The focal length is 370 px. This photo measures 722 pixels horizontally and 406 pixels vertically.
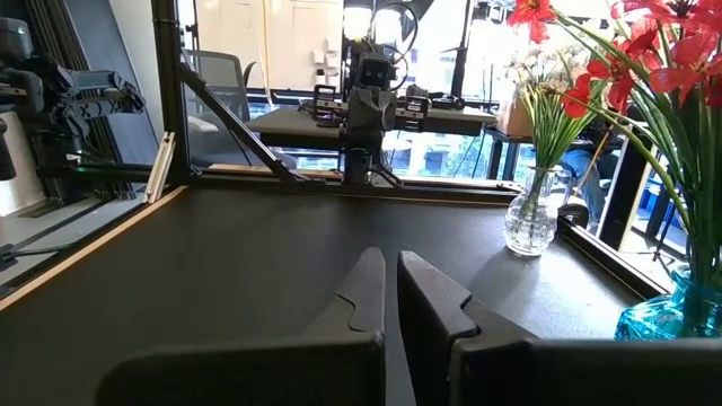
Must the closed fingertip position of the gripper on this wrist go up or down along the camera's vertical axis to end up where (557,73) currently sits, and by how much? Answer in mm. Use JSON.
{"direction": "up", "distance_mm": 192}

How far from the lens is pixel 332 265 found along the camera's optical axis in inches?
18.99

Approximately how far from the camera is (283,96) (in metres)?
3.409

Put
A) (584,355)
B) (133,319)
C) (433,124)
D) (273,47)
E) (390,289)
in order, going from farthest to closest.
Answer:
1. (273,47)
2. (433,124)
3. (133,319)
4. (390,289)
5. (584,355)

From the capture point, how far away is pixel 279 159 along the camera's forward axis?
2.465 ft

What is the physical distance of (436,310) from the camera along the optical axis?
0.069 m

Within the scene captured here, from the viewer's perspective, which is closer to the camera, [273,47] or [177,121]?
[177,121]

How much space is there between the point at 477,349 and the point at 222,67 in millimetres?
2980

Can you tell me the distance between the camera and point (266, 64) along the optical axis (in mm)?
3307

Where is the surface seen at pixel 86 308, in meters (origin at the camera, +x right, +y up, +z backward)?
(-0.282, -0.105, -0.363)

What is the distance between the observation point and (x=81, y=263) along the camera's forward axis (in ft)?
1.446

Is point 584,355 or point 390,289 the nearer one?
point 584,355

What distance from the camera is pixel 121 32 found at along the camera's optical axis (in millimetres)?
2774

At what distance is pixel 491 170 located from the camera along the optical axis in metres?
2.845

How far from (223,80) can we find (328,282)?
102.92 inches

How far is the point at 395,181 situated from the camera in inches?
31.46

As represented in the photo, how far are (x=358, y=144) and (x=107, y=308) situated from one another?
1.620 ft

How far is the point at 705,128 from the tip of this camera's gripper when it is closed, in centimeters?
21.3

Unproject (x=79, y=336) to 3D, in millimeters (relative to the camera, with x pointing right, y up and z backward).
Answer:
(-259, -120, -326)

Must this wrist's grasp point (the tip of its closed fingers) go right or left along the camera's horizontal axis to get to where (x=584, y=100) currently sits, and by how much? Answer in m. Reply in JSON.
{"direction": "right", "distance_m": 0.170}

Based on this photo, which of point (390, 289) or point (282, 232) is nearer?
point (390, 289)

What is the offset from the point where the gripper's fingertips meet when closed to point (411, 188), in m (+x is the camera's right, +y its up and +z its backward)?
(0.080, 0.048, -0.663)

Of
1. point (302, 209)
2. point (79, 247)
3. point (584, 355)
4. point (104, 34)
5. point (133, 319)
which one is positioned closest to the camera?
point (584, 355)

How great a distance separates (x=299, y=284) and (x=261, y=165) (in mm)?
472

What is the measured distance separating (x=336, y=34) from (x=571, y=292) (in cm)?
327.1

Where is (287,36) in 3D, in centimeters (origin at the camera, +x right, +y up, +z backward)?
(-71.8, 147.3, -323.4)

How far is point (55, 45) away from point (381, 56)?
285.1 cm
